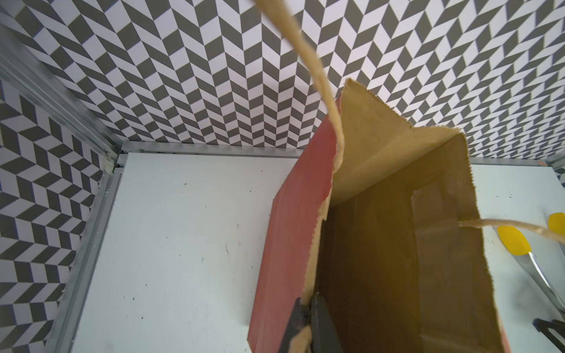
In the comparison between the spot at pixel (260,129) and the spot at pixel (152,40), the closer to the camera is the spot at pixel (152,40).
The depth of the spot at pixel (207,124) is 33.7 cm.
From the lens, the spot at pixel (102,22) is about 20.1 cm away.
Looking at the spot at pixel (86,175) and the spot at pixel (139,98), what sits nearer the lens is the spot at pixel (139,98).
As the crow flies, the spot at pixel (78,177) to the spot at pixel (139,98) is 17.3 cm.
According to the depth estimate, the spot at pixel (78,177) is 32.4 cm from the camera.
